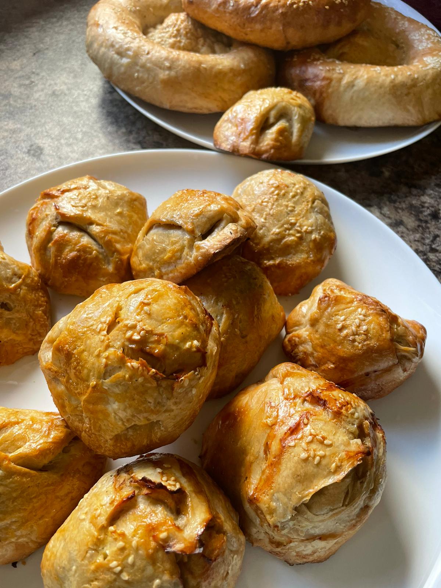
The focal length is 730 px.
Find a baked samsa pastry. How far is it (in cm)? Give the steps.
Location: (298, 462)
Opposite edges: (264, 379), (332, 554)
Apparent size = √((332 - 264)² + (554 - 379)²) = 188 px
Actual size ≈ 7.8 cm
Depth = focal length · actual size / apparent size = 730 · 7.8 / 188 = 30.3 cm
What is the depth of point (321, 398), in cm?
30.9
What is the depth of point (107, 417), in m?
0.297
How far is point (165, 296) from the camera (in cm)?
30.8
